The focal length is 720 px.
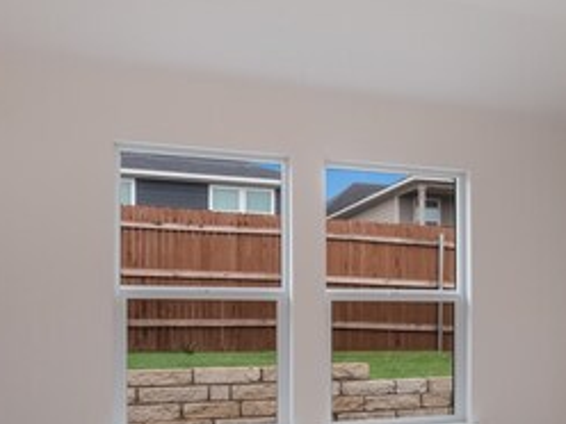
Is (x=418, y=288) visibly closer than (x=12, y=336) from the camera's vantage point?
No

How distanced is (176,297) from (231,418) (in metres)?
0.68

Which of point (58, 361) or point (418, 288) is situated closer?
point (58, 361)

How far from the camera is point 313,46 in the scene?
349cm

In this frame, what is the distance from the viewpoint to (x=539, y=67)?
3.81 metres

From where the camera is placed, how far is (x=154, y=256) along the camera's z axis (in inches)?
140

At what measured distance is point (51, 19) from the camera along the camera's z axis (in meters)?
3.19

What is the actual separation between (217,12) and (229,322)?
150cm

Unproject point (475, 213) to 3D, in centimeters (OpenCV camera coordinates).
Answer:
(109, 1, 401)

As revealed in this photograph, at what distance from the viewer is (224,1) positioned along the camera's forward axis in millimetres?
3198

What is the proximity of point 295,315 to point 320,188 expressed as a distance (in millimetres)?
672

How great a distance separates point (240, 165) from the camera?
12.2ft

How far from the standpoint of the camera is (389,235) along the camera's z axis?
13.0 feet

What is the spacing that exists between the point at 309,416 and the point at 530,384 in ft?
4.43

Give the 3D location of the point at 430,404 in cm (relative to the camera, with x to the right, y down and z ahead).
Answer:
(83, 109, 396)

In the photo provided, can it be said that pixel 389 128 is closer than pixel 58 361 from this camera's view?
No

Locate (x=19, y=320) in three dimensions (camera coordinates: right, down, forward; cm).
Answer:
(-116, 48, 325)

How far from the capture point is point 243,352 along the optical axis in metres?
3.68

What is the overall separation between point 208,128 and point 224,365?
3.91 feet

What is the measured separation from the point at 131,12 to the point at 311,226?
52.8 inches

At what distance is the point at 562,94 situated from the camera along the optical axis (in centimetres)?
401
